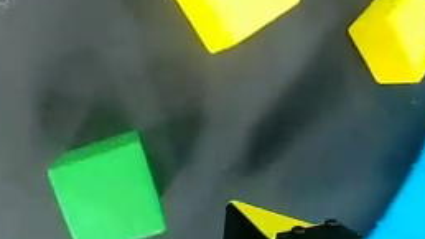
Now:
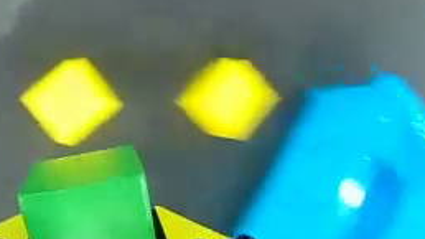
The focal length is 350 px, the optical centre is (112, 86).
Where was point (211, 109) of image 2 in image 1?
[400, 33]
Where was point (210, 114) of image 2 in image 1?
[396, 40]
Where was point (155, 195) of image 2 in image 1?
[308, 146]
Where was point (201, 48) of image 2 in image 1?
out of view
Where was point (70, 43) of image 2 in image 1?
out of view
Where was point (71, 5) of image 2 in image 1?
out of view
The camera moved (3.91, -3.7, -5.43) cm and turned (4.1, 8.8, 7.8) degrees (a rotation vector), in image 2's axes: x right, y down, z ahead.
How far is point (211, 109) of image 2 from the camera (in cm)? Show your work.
In image 1: (400, 33)
Lens distortion: too large to triangulate
Depth by eye ≈ 16.7 cm
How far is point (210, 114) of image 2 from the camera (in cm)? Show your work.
In image 1: (396, 40)
Lens distortion: too large to triangulate
Depth by eye ≈ 16.9 cm
